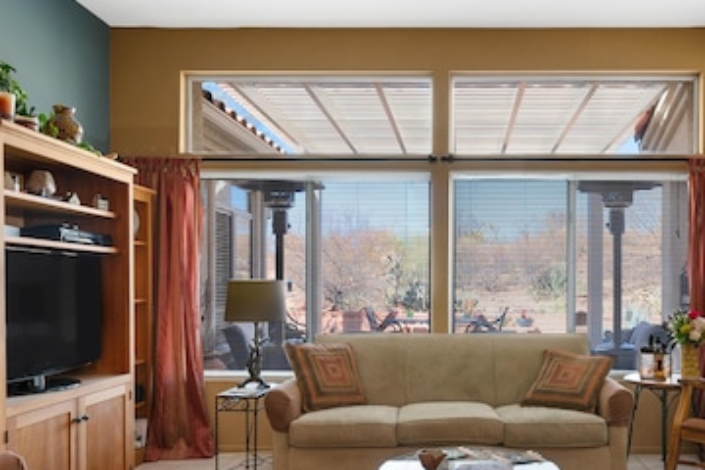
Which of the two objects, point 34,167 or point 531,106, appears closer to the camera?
point 34,167

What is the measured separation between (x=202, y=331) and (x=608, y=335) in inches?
125

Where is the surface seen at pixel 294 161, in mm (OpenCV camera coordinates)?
(-402, -536, 4841)

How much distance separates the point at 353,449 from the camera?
141 inches

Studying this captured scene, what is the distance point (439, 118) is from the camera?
186 inches

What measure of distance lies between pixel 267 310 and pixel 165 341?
106cm

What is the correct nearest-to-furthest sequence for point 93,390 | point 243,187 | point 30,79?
point 93,390 → point 30,79 → point 243,187

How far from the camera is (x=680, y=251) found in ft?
14.6

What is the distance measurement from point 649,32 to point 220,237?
364cm

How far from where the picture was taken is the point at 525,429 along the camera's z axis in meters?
3.40

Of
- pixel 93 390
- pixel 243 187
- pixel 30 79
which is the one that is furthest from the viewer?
pixel 243 187

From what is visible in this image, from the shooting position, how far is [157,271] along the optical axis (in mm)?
4852

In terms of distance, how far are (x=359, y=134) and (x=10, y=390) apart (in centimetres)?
282

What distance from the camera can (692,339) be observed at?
364 cm

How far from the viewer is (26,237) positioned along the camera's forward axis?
3380 millimetres

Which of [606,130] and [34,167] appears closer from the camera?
[34,167]

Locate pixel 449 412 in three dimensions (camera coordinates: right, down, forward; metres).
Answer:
(0.59, 1.09, 3.65)

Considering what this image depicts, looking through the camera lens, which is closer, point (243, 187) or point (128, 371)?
point (128, 371)

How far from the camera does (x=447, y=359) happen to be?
4.19 meters

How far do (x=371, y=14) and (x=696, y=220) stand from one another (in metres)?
2.78

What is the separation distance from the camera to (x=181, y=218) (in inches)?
190

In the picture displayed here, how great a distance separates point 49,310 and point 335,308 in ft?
6.59

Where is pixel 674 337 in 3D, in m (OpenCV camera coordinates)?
(2.12, 0.67, 3.74)
